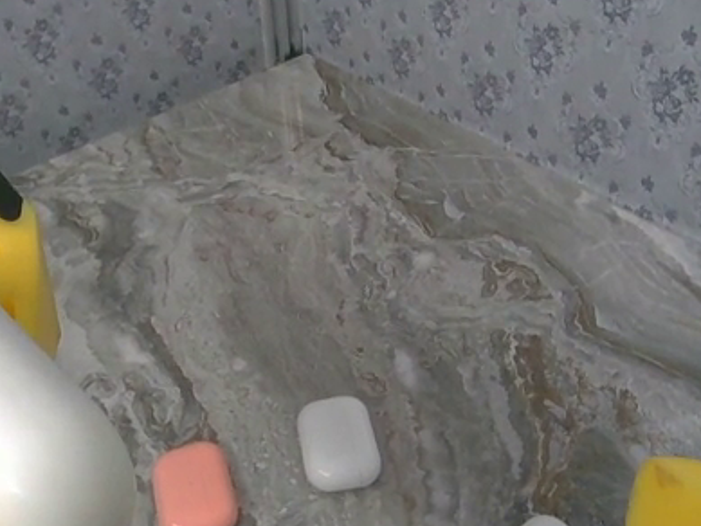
the spot at pixel (29,426) or the spot at pixel (11,303) in front: spot at pixel (29,426)
the spot at pixel (633,128) distance to camera (inches): 23.4
range the spot at pixel (164,453) to the spot at pixel (29,426) (inches): 14.7
the spot at pixel (485,296) z-depth (inches): 21.1
camera range to the spot at pixel (696,397) (inches): 18.3
estimated depth of the spot at pixel (164,453) (inches): 17.2
the spot at pixel (696,397) distance from the spot at pixel (456,195) (inches): 9.9
